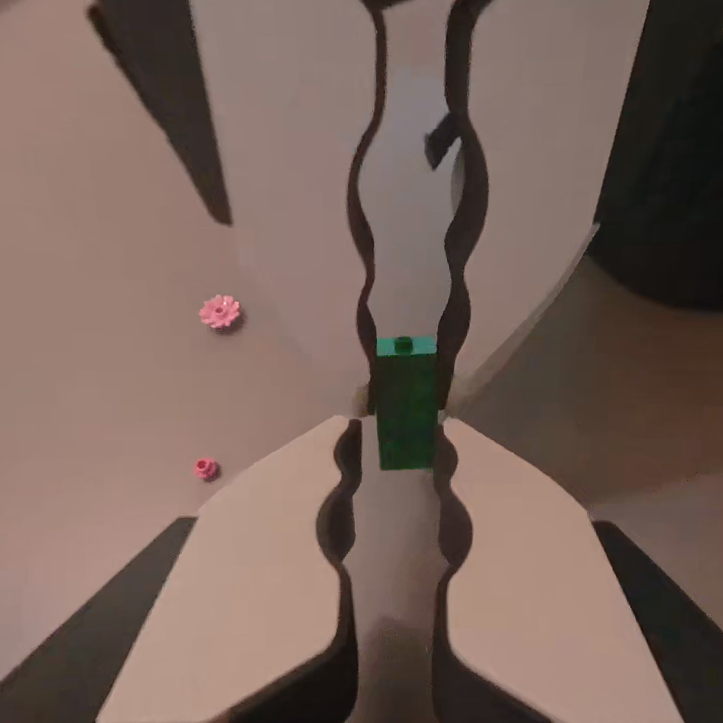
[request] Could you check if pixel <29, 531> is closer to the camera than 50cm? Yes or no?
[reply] yes
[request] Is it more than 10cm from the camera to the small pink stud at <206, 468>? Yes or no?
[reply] yes
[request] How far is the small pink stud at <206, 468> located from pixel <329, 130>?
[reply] 12.0cm
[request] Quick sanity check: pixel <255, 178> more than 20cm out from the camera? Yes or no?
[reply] no
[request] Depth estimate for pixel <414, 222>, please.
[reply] 24.4cm
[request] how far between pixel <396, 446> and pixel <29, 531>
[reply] 12.9cm
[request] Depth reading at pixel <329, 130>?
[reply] 10.0cm
